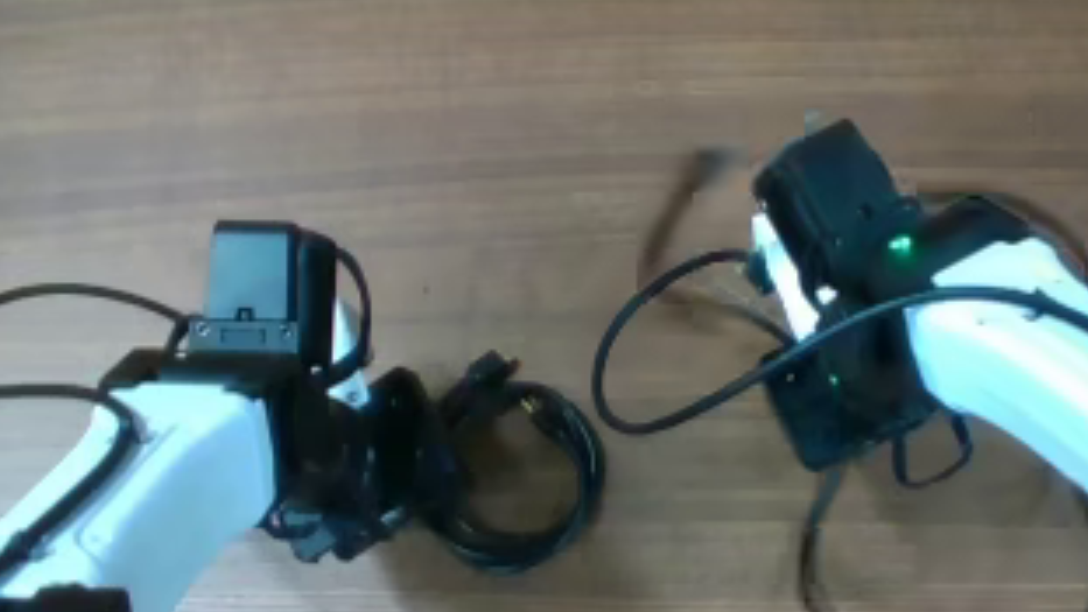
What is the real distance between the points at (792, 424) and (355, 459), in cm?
22.6
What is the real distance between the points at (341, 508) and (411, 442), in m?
0.05
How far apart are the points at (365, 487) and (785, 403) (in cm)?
22.1
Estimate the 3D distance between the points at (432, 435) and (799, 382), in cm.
19.4
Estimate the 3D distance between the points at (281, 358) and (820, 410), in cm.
29.6
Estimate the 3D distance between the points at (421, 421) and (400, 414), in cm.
1.3
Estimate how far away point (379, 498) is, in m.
0.81
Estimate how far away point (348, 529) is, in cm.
82.9
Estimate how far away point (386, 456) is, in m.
0.81
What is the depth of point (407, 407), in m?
0.83
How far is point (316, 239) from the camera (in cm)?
75.1
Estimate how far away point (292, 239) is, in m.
0.73
